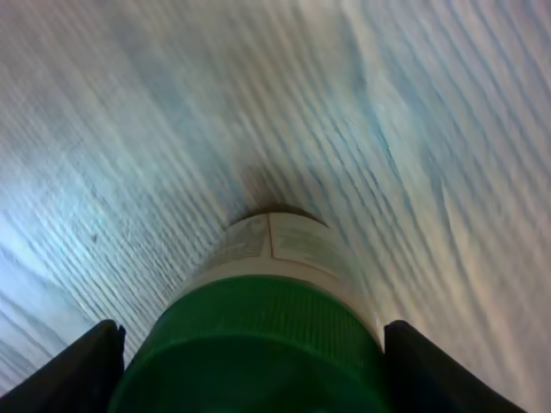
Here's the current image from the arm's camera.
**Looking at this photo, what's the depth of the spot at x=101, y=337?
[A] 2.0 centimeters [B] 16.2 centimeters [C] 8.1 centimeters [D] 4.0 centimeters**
C

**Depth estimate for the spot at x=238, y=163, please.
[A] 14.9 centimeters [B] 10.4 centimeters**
A

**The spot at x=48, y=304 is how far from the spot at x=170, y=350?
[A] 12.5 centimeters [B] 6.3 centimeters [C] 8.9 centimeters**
A

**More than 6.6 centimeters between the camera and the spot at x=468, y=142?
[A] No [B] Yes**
B

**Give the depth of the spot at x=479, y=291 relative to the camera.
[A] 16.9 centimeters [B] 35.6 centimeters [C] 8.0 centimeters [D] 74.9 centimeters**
A

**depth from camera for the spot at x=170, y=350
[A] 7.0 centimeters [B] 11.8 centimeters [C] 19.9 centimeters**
A

